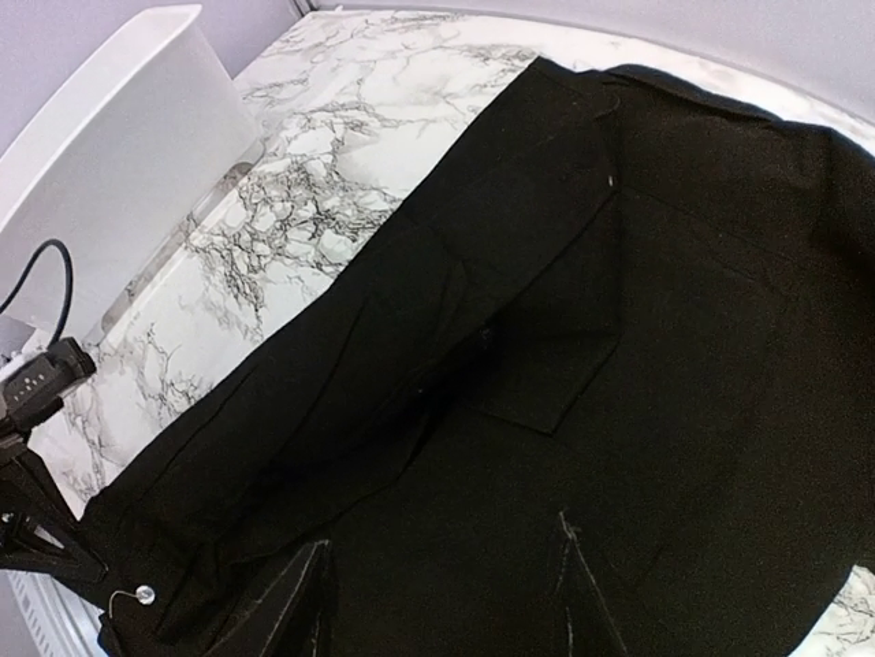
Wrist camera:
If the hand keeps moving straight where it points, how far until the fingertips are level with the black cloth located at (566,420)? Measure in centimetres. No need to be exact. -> 14 cm
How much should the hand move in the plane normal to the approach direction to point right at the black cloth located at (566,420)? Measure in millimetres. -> 76 mm to the right; 66 mm down
